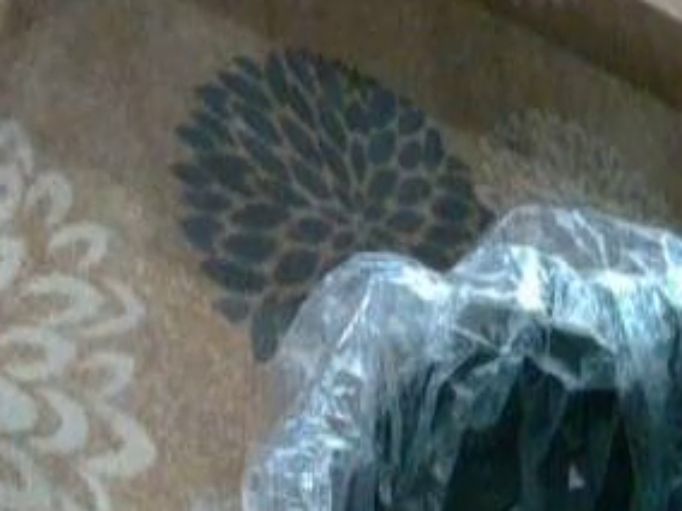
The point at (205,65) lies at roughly 788mm from the camera.
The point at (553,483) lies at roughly 231mm from the camera.
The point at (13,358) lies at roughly 541mm from the camera.
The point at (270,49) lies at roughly 844mm from the camera.
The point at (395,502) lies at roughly 203mm from the camera.
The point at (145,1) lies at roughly 790mm from the camera.
